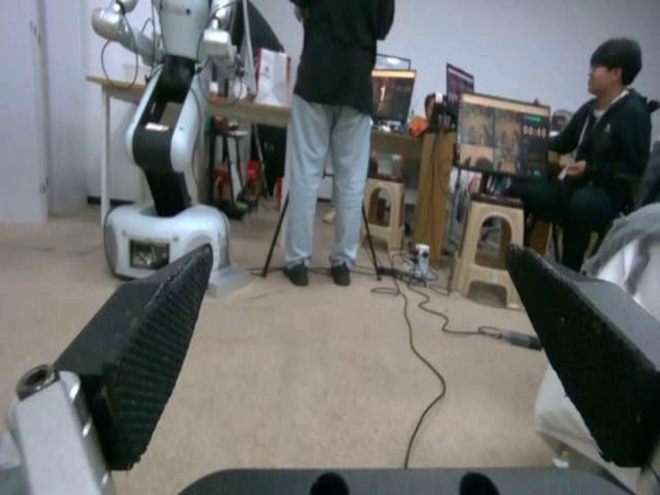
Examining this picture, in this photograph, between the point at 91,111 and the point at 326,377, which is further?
the point at 91,111

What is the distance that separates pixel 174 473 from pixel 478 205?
5.518 ft

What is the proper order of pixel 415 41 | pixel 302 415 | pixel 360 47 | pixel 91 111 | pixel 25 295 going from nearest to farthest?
pixel 302 415 < pixel 25 295 < pixel 360 47 < pixel 91 111 < pixel 415 41

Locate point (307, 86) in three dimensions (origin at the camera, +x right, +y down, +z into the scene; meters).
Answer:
(-0.116, -0.567, 1.600)

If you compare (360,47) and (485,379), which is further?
(360,47)

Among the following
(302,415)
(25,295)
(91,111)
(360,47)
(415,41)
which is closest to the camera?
(302,415)

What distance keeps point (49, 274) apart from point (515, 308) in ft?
7.15

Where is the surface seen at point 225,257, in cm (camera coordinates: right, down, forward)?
(-51.1, 4.3, 161.8)

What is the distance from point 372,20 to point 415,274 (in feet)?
3.56

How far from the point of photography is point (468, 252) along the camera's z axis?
186.7cm

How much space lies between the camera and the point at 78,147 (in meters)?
2.15

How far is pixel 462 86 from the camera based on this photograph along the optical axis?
2289mm

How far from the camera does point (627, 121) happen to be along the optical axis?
6.137 ft

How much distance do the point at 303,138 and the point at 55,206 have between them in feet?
5.22

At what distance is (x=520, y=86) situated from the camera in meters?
4.12

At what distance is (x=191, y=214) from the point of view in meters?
1.52

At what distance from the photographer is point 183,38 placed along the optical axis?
4.992ft

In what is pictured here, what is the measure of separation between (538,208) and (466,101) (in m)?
0.67

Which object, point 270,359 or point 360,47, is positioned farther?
point 360,47

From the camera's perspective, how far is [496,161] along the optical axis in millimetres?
1875

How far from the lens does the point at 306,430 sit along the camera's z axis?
82.2cm

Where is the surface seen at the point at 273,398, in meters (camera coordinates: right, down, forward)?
(-0.157, 0.311, 0.908)

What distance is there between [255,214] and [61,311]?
2002 mm
